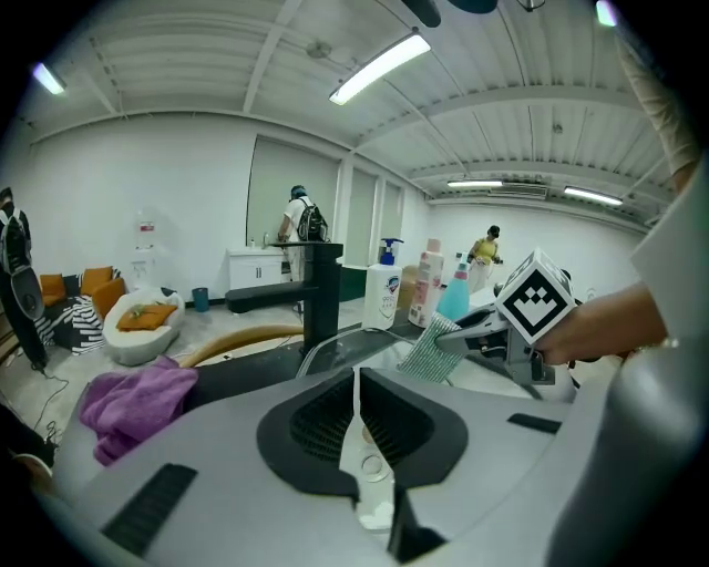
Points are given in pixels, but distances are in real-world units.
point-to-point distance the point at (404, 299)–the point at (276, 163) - 9.6 feet.
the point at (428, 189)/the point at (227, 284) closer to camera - The point at (227, 284).
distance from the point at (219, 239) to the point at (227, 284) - 2.0 feet.
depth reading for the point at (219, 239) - 6.0 feet.
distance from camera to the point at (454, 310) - 1.2 feet.
